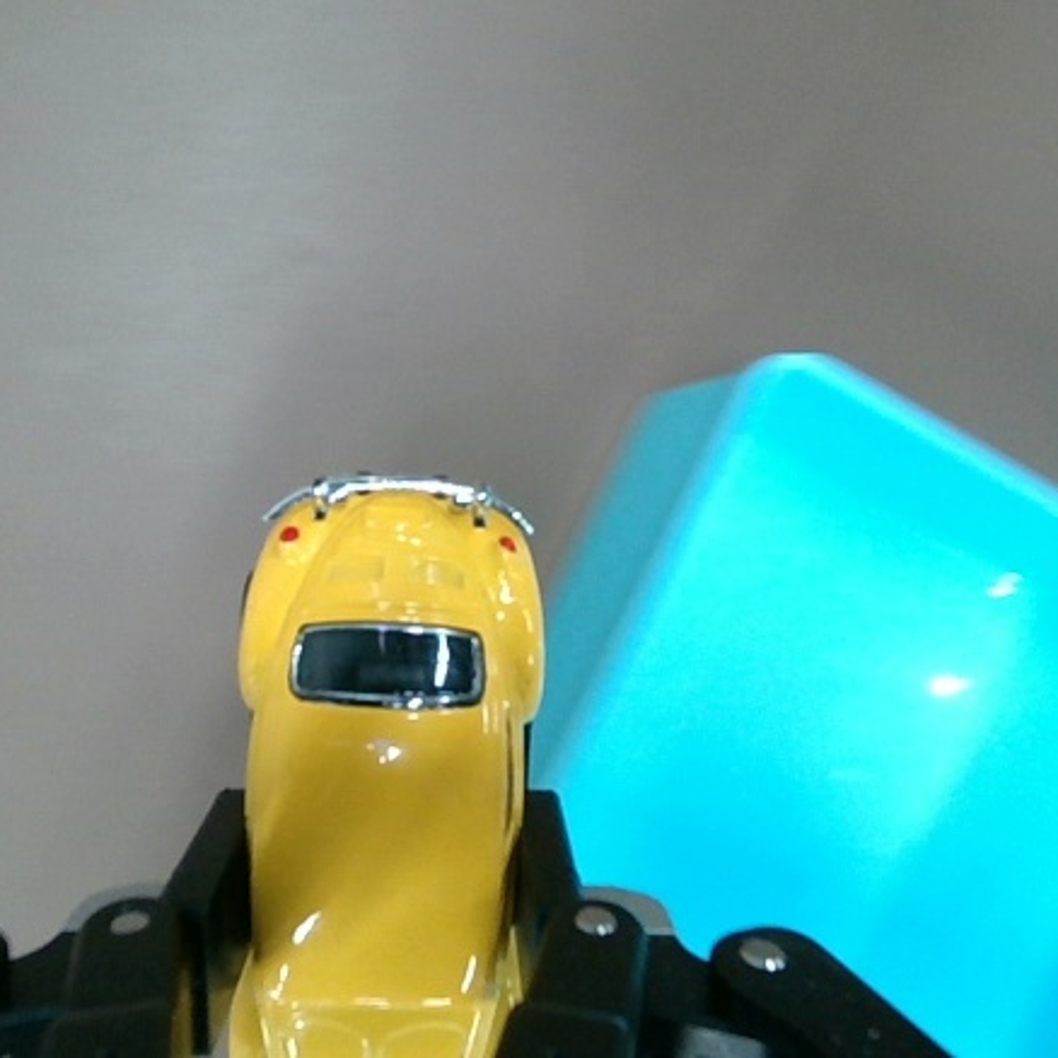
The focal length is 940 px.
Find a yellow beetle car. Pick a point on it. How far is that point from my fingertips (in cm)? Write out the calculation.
Where the fingertips would meet: pixel (386, 842), depth ≈ 16.4 cm
Yellow beetle car: pixel (392, 636), depth ≈ 12.8 cm
Ahead = object depth - fingertip depth = 12.8 - 16.4 = -3.6 cm
Right of the fingertips ≈ 0.3 cm
Down from the fingertips ≈ -4.2 cm
Distance = √(ahead² + right² + down²) = √((-3.6)² + 0.3² + (-4.2)²) = 5.5 cm
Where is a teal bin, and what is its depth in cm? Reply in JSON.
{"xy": [880, 694], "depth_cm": 38.8}
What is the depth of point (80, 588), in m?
0.335
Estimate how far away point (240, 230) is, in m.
0.332
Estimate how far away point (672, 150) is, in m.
0.355
